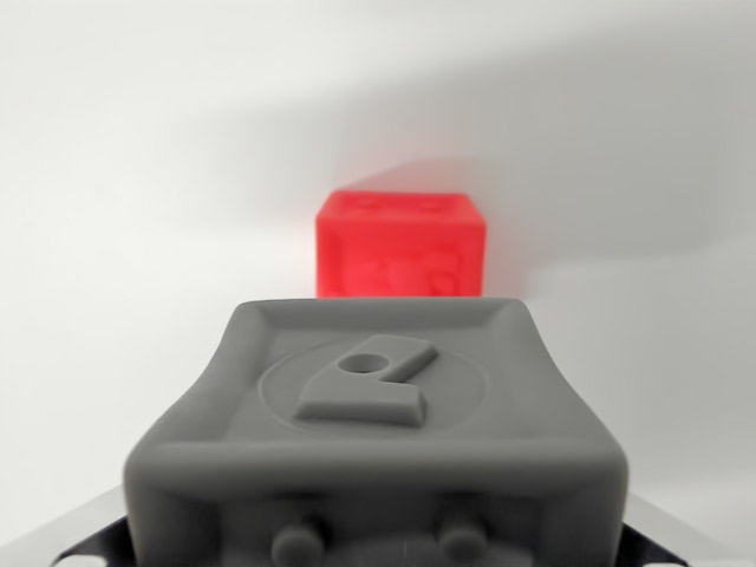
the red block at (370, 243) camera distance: 7.5 inches
